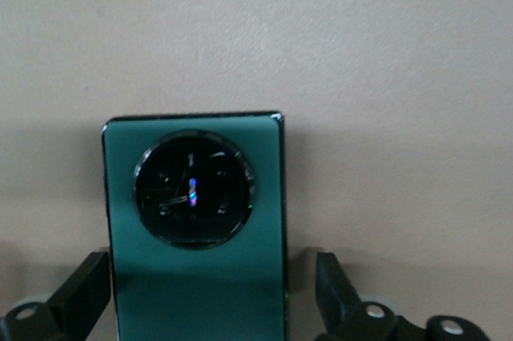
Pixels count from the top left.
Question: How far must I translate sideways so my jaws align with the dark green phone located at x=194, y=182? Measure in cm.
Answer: left by 0.5

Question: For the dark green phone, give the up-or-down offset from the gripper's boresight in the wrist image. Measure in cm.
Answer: up by 4.4

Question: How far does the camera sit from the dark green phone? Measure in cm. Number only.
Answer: 13.3

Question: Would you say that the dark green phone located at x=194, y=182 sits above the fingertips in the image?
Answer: yes

